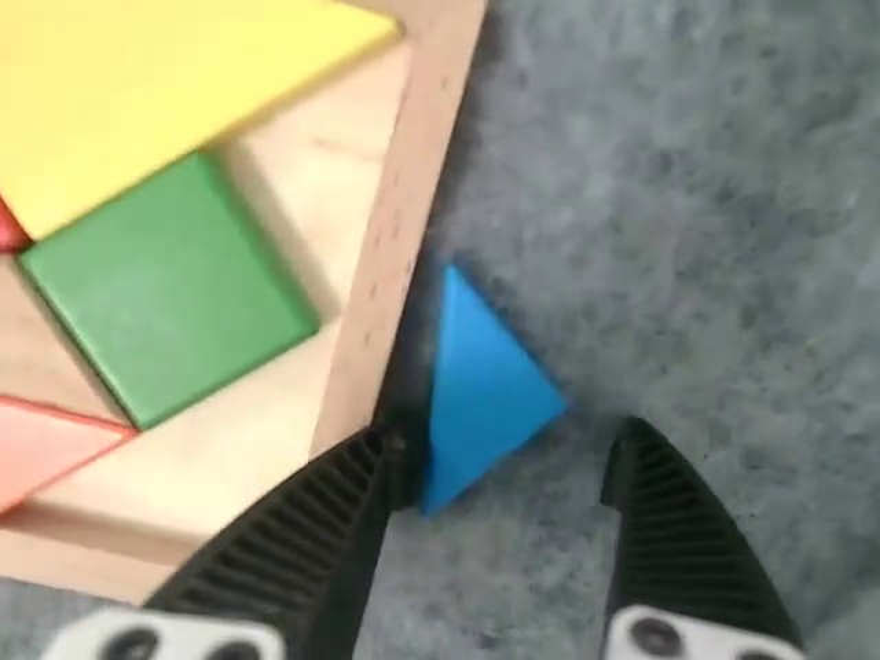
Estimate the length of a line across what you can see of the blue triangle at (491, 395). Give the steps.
Physical span: about 2.4 cm
Opposite edges: (434, 389), (565, 403)
Span in the image = sqrt((565 - 434)^2 + (403 - 389)^2) = 132 px
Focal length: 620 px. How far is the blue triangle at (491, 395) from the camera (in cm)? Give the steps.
Distance = focal length * physical span / span in the image = 620 * 2.4 / 132 = 11.3 cm
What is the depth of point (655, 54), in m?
0.107
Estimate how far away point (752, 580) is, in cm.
8.3
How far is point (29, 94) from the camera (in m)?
0.100
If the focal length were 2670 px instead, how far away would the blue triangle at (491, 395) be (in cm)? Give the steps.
Distance = focal length * physical span / span in the image = 2670 * 2.4 / 132 = 48.5 cm
